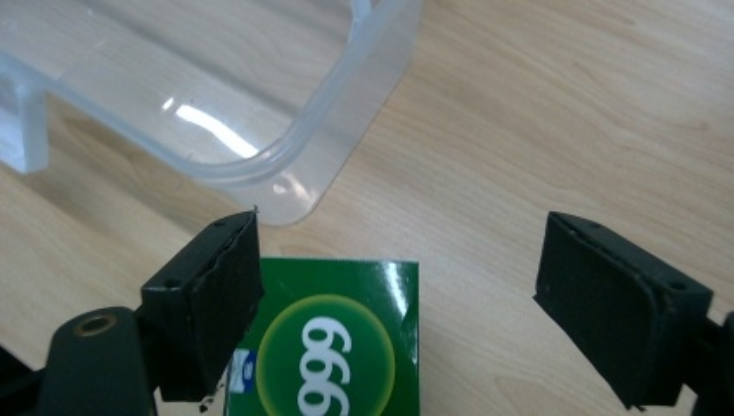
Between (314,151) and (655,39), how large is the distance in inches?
10.60

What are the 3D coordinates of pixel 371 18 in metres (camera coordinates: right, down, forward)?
(0.002, -0.081, 0.160)

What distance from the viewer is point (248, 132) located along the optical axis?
258 mm

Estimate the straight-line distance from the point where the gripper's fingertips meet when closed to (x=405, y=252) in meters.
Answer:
0.125

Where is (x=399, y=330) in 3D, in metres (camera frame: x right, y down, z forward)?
(0.013, 0.049, 0.149)

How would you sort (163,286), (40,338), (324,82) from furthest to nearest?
(40,338), (324,82), (163,286)

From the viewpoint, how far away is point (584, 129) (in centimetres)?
25.9

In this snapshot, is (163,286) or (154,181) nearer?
(163,286)

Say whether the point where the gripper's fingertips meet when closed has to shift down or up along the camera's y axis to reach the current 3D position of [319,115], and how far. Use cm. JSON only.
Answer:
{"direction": "up", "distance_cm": 4.5}

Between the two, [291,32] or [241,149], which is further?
[291,32]

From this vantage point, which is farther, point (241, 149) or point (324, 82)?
point (241, 149)

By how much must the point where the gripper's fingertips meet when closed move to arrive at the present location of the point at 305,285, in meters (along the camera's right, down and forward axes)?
(-0.034, 0.025, 0.041)

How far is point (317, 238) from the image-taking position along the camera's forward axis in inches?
9.34

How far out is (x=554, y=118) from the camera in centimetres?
26.2

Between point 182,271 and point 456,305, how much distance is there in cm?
18.6

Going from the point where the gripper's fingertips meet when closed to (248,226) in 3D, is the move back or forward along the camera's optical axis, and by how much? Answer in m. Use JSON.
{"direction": "back", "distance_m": 0.025}

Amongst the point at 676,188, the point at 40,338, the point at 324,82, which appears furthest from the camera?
the point at 676,188

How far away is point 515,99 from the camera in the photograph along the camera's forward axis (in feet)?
0.874

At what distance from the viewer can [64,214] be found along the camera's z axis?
0.793ft

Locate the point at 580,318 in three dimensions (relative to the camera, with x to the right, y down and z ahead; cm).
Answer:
(4.5, 2.3, 7.8)

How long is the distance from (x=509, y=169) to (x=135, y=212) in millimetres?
247

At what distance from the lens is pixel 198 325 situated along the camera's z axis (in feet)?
0.214

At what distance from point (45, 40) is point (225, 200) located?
0.641 ft

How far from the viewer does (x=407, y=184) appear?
24.8cm

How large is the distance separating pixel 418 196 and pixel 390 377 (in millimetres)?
127

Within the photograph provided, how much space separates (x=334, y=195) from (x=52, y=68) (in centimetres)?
23.1

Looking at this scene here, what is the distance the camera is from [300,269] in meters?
0.155
